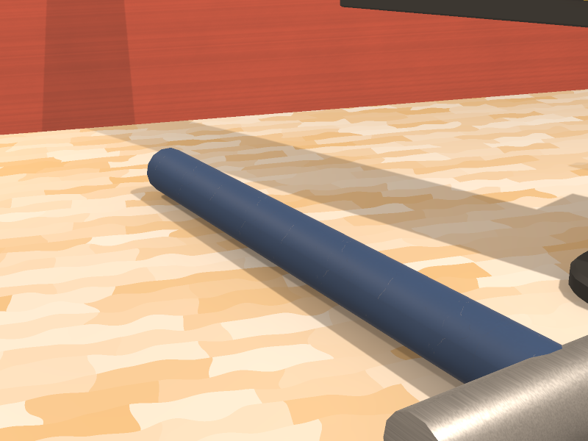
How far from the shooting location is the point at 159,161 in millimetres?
443

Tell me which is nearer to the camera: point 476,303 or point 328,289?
point 476,303

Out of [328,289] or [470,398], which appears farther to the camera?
[328,289]

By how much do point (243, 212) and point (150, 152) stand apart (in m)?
0.195

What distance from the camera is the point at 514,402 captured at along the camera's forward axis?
0.214 m

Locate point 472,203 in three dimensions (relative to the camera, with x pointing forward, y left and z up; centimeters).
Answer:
(43.4, -9.3, 0.9)

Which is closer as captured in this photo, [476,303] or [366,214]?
[476,303]

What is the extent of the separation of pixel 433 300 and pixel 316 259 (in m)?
0.061

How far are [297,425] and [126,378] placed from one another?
64 mm

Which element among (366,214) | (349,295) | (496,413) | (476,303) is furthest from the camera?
(366,214)

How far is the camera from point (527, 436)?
8.30 inches

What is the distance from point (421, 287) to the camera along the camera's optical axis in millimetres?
279

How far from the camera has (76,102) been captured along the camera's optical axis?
0.660 meters

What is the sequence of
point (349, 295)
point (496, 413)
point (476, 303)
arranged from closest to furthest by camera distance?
point (496, 413) < point (476, 303) < point (349, 295)

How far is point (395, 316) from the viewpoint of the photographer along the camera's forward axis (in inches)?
11.03

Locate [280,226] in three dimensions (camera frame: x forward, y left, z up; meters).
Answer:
(0.344, 0.006, -0.002)

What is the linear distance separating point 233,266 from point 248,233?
0.016m

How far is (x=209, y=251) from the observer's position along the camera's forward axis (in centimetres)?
38.0

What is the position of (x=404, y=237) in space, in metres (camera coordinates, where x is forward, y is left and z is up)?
(0.391, -0.052, -0.008)

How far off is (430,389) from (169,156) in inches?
8.82

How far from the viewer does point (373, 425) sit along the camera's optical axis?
0.815 feet

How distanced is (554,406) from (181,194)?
0.243 meters

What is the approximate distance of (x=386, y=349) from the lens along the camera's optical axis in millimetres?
291
